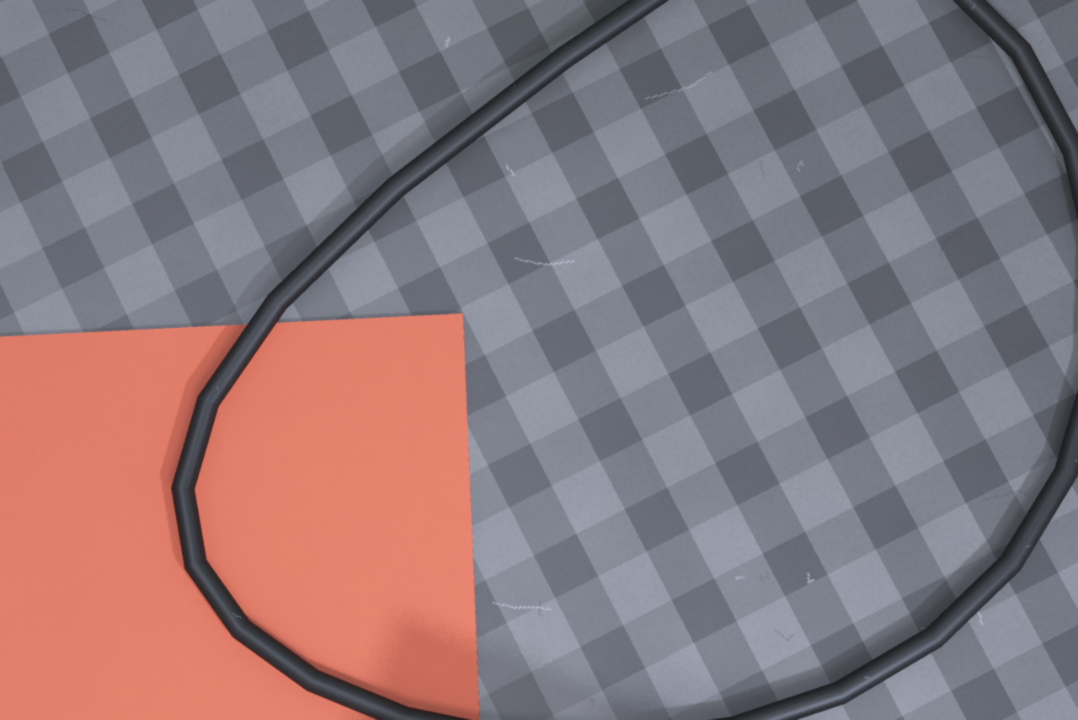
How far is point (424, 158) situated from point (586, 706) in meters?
0.117

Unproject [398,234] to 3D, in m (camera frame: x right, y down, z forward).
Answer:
(-0.029, -0.026, 0.541)

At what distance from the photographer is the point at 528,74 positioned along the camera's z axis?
541 mm

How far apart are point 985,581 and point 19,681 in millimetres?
195

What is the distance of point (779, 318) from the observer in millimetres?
536

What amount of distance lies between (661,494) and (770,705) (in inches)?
1.88

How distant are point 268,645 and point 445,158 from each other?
4.17 inches

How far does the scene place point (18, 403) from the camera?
0.536 m

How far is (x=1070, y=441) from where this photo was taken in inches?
20.65

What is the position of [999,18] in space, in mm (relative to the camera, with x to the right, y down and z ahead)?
(95, -71, 541)

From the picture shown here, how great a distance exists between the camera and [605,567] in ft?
1.732

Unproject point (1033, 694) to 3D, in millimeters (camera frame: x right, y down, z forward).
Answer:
(99, 67, 521)

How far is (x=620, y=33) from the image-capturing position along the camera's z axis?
1.786 ft

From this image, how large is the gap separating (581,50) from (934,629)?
0.455 feet

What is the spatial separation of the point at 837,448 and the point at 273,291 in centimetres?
11.9

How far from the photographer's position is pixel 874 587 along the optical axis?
526 mm

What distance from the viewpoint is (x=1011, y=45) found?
53.9cm

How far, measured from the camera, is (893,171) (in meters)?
0.541
